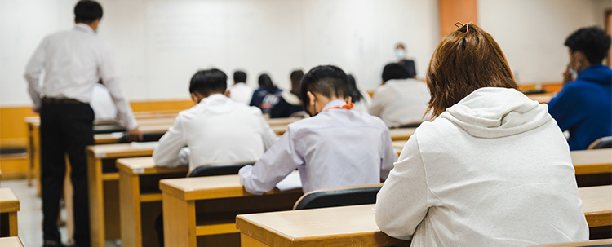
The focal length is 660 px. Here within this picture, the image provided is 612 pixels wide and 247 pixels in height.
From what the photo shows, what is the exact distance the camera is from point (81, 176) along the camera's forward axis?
4.00 m

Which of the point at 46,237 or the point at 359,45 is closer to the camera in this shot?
the point at 46,237

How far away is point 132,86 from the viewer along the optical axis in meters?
9.51

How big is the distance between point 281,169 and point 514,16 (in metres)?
10.1

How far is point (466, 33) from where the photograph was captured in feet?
4.65

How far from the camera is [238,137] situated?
3.18 metres

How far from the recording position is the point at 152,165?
3154 mm

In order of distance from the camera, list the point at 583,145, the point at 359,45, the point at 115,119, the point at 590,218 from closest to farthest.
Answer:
the point at 590,218
the point at 583,145
the point at 115,119
the point at 359,45

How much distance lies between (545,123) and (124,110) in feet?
10.8

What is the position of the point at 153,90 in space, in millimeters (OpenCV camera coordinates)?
(-2208, -474, 9617)

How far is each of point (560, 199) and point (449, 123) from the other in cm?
27

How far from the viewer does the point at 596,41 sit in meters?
3.58

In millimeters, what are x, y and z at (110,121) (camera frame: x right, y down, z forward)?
(-1779, -15, 6035)

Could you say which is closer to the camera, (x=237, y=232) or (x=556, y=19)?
(x=237, y=232)

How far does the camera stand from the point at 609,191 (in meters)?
1.94

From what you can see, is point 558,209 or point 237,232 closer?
point 558,209

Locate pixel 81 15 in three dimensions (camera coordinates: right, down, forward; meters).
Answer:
(-1.42, -0.68, 4.20)

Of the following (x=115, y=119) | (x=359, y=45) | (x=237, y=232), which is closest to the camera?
(x=237, y=232)

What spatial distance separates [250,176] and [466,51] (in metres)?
1.14

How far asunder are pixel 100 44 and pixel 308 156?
233cm

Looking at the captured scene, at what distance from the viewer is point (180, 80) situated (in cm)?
978

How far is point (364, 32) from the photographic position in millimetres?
10875

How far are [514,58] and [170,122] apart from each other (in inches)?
304
